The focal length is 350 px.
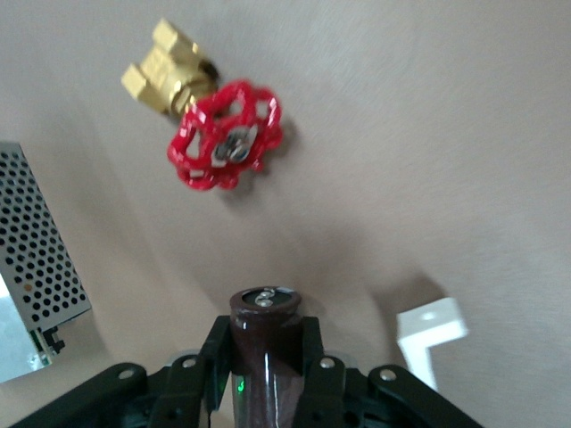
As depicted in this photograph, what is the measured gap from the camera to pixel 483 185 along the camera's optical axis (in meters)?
0.147

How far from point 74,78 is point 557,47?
22.7cm

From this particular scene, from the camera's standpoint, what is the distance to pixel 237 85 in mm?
121

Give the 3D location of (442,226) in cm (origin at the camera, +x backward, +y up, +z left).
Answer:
(-15.3, -0.4, -6.8)

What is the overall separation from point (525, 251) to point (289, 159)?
0.111 metres

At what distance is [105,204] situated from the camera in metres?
0.193

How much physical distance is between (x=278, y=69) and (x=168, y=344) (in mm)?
159

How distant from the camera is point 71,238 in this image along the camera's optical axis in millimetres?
202

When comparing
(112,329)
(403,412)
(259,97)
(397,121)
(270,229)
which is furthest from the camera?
(112,329)

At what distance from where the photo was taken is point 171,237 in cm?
18.6

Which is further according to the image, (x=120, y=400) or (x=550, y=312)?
(x=550, y=312)

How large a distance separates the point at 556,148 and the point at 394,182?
64 millimetres

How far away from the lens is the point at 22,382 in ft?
0.745

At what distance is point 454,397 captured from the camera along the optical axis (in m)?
0.163

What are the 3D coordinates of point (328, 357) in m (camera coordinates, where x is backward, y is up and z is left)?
(-0.122, -0.049, -0.014)

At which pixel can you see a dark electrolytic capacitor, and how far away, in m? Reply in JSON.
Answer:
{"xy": [265, 343], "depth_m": 0.134}

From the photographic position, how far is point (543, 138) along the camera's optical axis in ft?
0.458

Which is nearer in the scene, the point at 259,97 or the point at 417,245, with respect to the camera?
the point at 259,97
